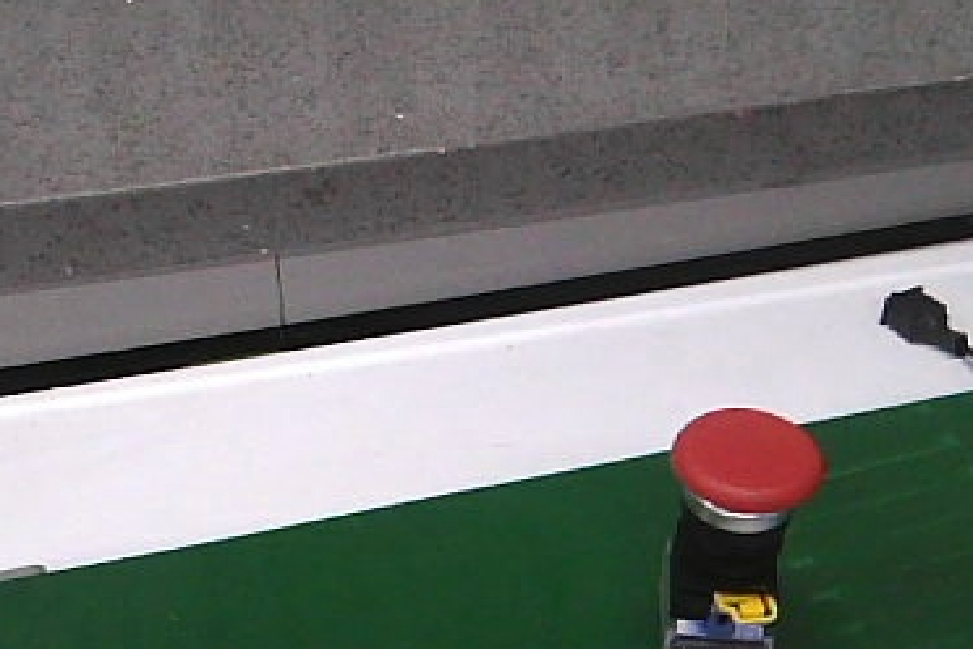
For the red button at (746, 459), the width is 3.7 cm.
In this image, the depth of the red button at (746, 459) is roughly 32.8 cm.
